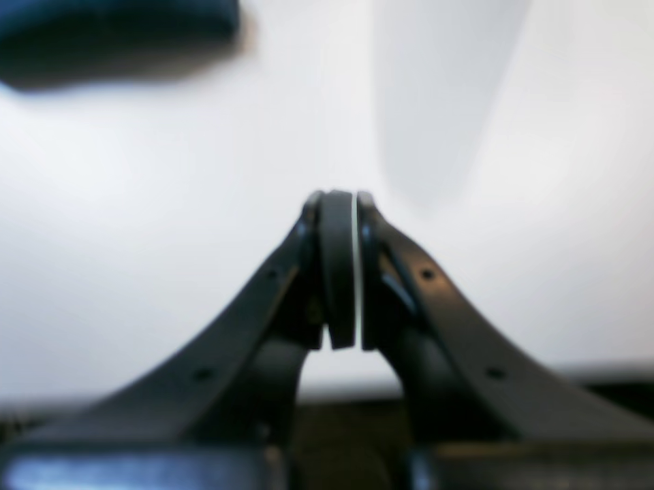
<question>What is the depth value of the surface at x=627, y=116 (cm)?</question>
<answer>29.0 centimetres.</answer>
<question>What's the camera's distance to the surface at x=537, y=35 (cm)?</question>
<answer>29.8 centimetres.</answer>
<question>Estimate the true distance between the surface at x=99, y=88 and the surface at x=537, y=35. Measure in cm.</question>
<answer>32.5 centimetres.</answer>
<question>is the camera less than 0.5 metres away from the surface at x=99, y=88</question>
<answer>Yes.</answer>
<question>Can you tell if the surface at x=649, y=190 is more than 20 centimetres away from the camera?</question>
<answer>Yes.</answer>
